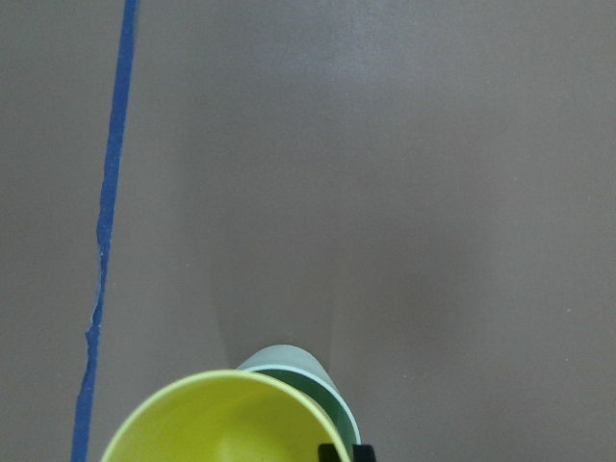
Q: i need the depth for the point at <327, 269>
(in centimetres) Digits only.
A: 28.7
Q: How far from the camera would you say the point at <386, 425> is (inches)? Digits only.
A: 11.3
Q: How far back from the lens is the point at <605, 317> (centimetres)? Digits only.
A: 29.1
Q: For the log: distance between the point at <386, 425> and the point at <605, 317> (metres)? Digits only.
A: 0.160
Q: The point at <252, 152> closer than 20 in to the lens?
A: Yes.
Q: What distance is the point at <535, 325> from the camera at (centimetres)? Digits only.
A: 29.0
